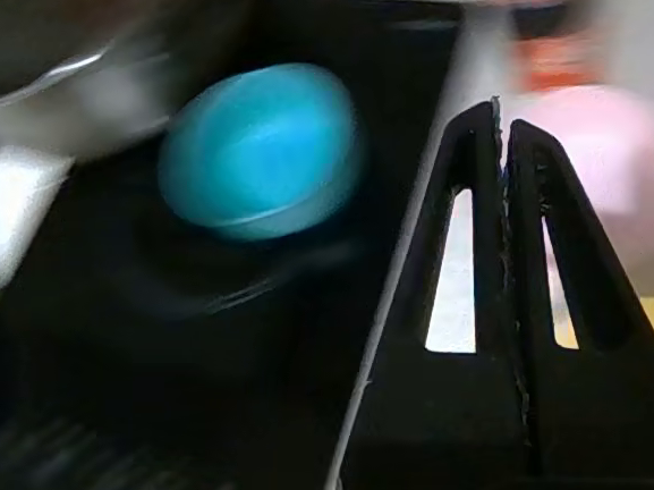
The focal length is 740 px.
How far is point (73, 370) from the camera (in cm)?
49.5
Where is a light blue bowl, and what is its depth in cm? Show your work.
Location: (258, 150)
Opposite edges: (160, 182), (356, 130)
Size in pixels = √((356 - 160)² + (182 - 130)²) = 203 px
Physical size ≈ 15.3 cm
Depth = focal length × physical size / size in pixels = 740 × 15.3 / 203 = 55.8 cm
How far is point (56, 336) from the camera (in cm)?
51.0
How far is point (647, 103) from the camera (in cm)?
49.5
